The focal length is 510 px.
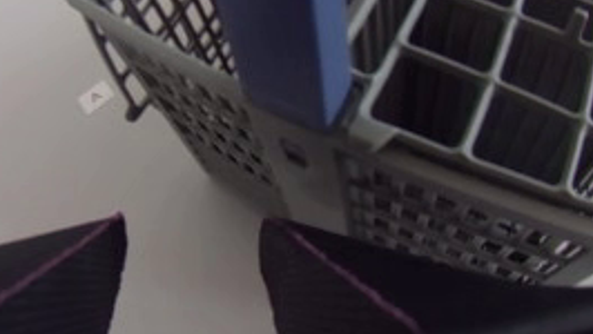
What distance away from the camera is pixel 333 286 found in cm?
7.1

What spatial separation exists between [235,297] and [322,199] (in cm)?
9.5

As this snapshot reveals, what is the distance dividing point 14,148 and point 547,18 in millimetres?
257

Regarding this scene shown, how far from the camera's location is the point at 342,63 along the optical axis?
0.267 ft

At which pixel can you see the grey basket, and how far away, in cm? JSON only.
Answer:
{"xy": [507, 50], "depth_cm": 9.0}

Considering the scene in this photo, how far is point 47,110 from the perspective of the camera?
255 millimetres

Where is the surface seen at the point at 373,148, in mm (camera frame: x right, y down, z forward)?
(13, -3, 87)

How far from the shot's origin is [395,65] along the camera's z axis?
9.2 centimetres

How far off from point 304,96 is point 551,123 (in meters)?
0.05

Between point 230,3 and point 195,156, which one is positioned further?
point 195,156

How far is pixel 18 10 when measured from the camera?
299 mm

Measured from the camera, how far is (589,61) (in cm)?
8.7

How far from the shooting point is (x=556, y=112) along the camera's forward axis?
83 millimetres

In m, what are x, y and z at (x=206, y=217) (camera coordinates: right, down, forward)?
(-0.038, 0.022, 0.215)

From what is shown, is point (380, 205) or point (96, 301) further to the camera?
point (380, 205)

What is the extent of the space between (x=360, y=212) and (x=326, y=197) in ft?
0.04

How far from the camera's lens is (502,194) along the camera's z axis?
0.265 ft
